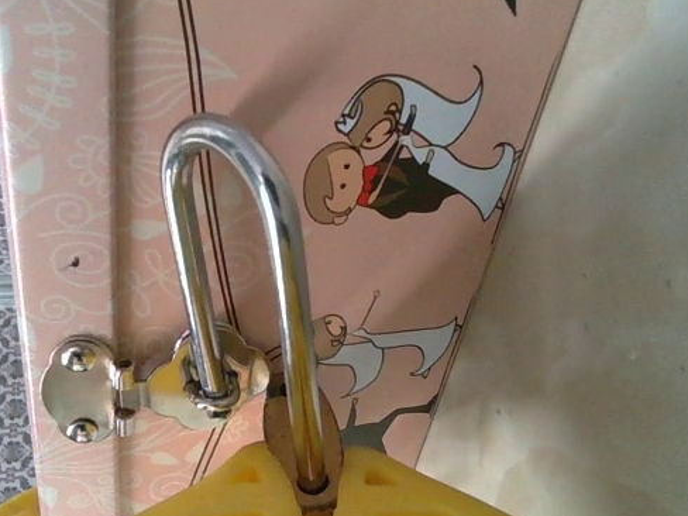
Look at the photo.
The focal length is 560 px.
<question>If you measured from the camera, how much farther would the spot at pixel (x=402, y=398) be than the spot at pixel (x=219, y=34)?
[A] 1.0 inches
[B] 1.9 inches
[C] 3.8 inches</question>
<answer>B</answer>
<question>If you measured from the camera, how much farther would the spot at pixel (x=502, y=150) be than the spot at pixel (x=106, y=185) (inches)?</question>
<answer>0.8 inches</answer>
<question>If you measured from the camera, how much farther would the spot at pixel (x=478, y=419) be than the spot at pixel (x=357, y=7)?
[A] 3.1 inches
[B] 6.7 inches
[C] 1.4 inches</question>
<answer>C</answer>
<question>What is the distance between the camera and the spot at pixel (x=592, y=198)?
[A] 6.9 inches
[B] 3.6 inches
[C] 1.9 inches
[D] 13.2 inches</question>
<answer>B</answer>
